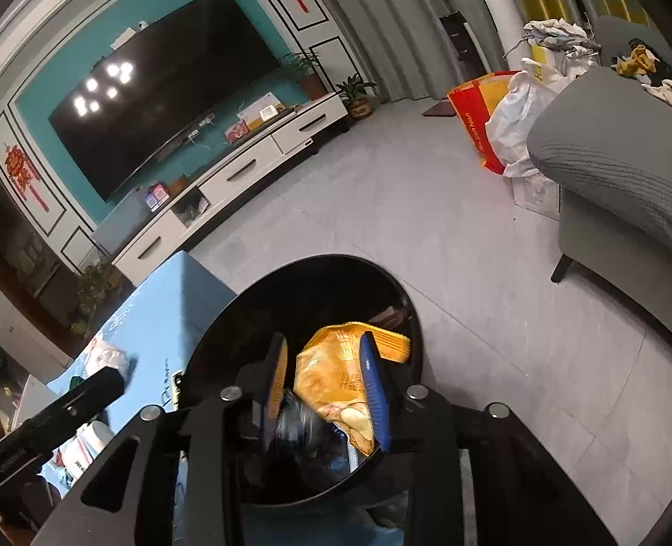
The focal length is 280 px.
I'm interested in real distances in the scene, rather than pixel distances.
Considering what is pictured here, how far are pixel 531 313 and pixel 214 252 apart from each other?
1575 mm

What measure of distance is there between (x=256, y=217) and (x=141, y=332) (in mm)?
1304

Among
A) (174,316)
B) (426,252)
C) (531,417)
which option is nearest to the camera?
(174,316)

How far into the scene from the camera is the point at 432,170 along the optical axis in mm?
1077

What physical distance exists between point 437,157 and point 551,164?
3.027ft

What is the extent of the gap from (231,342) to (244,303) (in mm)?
44

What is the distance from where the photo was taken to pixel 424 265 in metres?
0.764

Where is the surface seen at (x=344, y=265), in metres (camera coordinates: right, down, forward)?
(0.008, -0.007, 0.244)

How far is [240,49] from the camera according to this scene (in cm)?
145.0

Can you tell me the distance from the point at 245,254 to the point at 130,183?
48.86 inches

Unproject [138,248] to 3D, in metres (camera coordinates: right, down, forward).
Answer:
(-1.343, -0.167, 1.534)

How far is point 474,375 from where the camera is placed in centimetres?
49.8

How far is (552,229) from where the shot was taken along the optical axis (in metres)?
0.605

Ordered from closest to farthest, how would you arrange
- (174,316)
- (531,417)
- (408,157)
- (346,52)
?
(174,316) < (531,417) < (408,157) < (346,52)

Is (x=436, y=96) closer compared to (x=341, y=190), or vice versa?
(x=341, y=190)

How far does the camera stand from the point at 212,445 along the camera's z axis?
0.170ft

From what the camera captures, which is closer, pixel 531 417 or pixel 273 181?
pixel 531 417

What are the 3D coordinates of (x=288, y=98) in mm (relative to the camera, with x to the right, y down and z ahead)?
(-367, -1375, 1850)

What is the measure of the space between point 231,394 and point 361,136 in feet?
6.414

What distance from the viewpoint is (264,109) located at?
1765 millimetres

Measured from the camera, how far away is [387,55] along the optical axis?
1724 millimetres

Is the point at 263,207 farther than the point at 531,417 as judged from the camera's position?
Yes

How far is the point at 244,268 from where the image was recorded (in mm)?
1240
